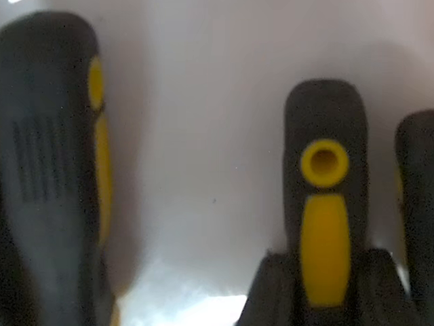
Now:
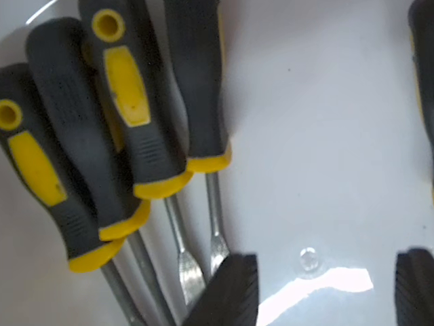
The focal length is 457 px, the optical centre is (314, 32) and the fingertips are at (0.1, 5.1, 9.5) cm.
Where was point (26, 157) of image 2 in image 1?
out of view
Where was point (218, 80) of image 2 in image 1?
[94, 235]
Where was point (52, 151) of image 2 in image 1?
out of view
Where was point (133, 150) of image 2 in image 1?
out of view
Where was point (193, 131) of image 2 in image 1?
[45, 322]
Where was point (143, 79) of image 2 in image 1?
out of view
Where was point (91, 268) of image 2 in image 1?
out of view
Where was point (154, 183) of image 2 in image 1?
out of view
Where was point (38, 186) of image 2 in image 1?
out of view
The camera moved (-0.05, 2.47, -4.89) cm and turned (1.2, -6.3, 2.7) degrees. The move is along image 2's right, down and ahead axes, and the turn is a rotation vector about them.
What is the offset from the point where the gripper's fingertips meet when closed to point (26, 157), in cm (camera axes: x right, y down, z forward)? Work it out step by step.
Same point in image 1: out of view, so can't triangulate
Depth by eye: about 13.1 cm
Right of the camera: about -8.3 cm
Down from the camera: about 3.4 cm
From the fingertips = (right, down, depth) - fingertips = (-8.3, 3.4, 13.1) - (0.1, 5.1, 9.5) = (-8.4, -1.7, 3.6) cm
Is that point where the fingertips would close? no
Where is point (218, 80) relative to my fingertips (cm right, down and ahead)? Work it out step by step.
Same point in image 1: (94, 235)
Lens distortion: small
Without the rotation = (94, 235) rotated by (-1.2, 6.3, -2.7) degrees = (161, 246)
Parallax in y = 246 - 80 = 166 px
Pixels from centre = 246 - 32 = 214 px
Depth = (focal length * move down - pixels from centre * move ahead) / parallax = (457 * 2.47 - 214 * (-4.89)) / 166 = (1128.79 - (-1046.46)) / 166 = 2175.25 / 166 = 13.1 cm
Right of the camera = (x - centre x) * depth / focal length = (218 - 314) * 13.1 / 457 = -2.8 cm
Down from the camera = (y - centre y) * depth / focal length = (80 - 32) * 13.1 / 457 = 1.4 cm
From the fingertips = (right, down, depth) - fingertips = (-2.8, 1.4, 13.1) - (0.1, 5.1, 9.5) = (-2.9, -3.7, 3.6) cm
Is that point where the fingertips would close? no
